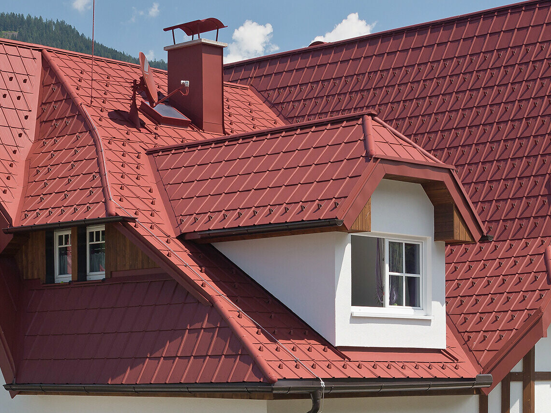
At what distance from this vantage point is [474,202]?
18.7 m

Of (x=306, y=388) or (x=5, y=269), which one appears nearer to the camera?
(x=306, y=388)

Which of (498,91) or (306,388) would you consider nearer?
(306,388)

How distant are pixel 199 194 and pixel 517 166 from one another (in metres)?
5.88

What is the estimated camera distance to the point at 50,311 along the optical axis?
16453mm

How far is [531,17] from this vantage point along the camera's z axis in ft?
67.5

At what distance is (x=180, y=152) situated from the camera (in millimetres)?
17637

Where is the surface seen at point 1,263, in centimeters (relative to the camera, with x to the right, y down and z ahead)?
(-441, 92, 1691)

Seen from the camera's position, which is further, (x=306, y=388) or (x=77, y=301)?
(x=77, y=301)

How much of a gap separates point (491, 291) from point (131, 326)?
19.2ft

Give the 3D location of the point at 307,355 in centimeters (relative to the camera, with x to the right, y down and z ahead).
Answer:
(42, 194, 1377)

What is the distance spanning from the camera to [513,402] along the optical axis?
1666 centimetres

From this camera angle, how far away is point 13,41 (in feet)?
65.4

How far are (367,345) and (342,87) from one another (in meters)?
9.25

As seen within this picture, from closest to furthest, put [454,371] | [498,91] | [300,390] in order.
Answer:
[300,390] → [454,371] → [498,91]

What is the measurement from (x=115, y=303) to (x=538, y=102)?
8.60 metres

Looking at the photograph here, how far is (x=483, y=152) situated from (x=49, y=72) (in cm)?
820

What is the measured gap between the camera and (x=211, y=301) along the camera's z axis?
46.5ft

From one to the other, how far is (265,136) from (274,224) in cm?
254

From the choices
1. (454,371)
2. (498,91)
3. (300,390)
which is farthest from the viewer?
(498,91)

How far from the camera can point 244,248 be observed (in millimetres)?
15486

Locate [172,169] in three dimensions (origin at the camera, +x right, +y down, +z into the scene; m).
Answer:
(-1.69, -0.62, 17.28)

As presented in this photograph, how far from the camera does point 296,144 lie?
52.8ft
